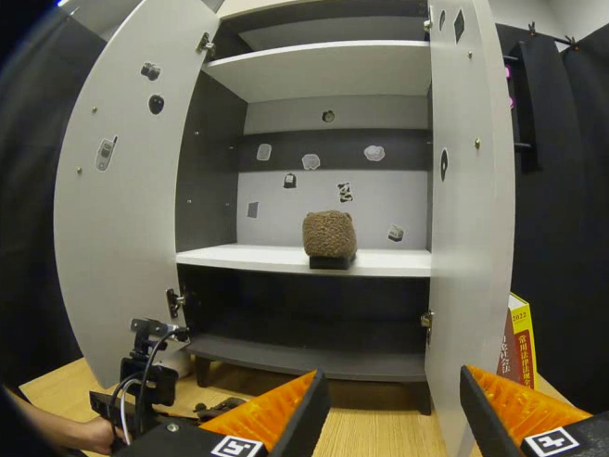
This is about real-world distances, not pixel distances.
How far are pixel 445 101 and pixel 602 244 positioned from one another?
86.6 cm

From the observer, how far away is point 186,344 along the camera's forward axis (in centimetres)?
51.5

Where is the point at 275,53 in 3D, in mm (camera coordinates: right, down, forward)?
(-90, -410, 524)

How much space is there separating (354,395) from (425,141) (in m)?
0.698

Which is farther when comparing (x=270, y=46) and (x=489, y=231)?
(x=270, y=46)

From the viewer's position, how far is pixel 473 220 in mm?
209

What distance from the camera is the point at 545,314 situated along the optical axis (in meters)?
0.681

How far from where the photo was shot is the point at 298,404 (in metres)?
0.113

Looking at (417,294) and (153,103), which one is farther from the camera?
(417,294)

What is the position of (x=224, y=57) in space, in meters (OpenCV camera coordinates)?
(-0.240, -0.479, 0.624)

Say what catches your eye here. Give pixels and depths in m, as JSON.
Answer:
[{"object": "shoe cabinet", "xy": [322, 68], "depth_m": 0.588}]

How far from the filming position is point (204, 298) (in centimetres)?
62.8

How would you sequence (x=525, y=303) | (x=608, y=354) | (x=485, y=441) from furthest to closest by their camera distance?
(x=608, y=354) > (x=525, y=303) > (x=485, y=441)

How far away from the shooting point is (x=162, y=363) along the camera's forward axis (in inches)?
20.28

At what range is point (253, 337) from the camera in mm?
569

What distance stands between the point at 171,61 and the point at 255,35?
34.5cm

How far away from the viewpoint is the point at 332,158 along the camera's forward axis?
29.53 inches

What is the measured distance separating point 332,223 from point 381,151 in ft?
1.330
